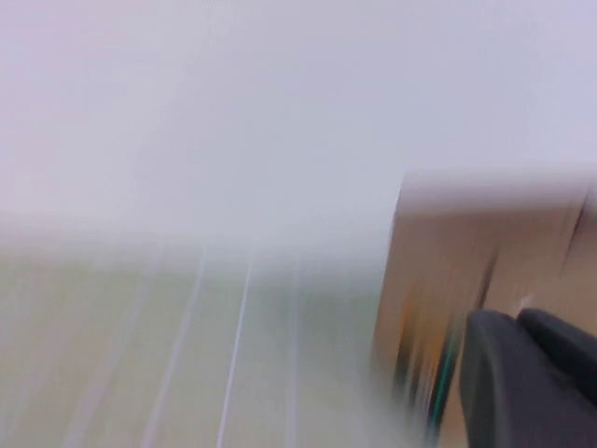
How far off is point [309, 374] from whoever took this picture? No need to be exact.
Point [309, 374] sits about 0.48 metres away.
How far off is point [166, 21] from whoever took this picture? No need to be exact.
Point [166, 21] sits about 0.50 metres away.
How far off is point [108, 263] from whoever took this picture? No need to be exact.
Point [108, 263] sits about 0.60 metres away.
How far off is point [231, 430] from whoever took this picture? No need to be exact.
Point [231, 430] sits about 0.41 metres away.
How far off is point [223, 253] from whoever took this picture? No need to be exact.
Point [223, 253] sits about 0.59 metres away.
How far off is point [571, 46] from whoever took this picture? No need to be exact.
Point [571, 46] sits about 0.50 metres away.
